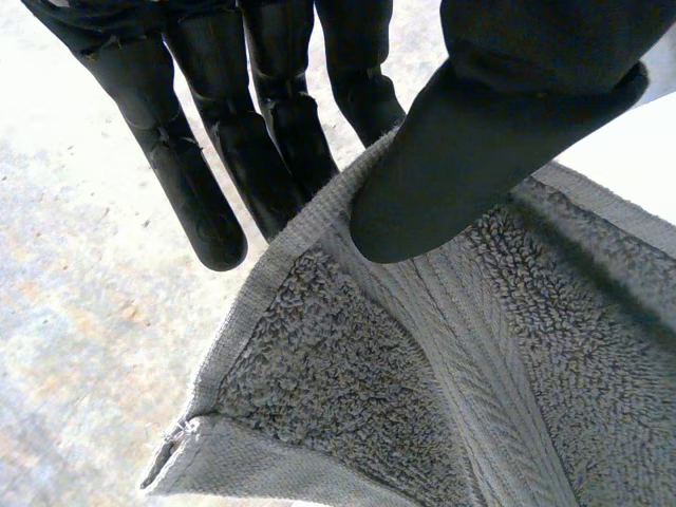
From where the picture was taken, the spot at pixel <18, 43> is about 62.4 cm away.
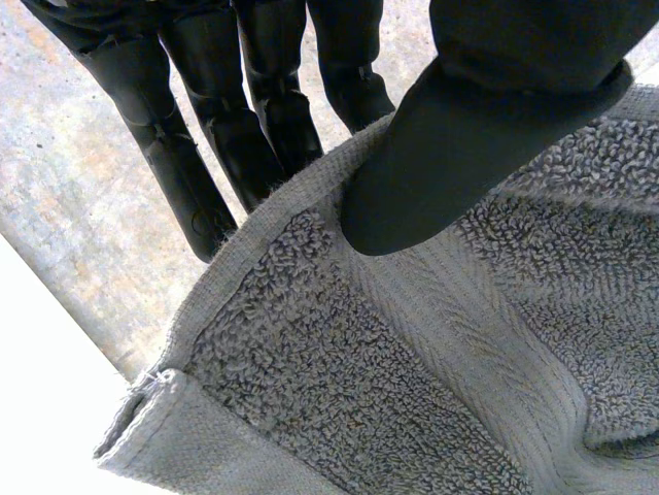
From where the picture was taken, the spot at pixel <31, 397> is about 61.1 cm away.
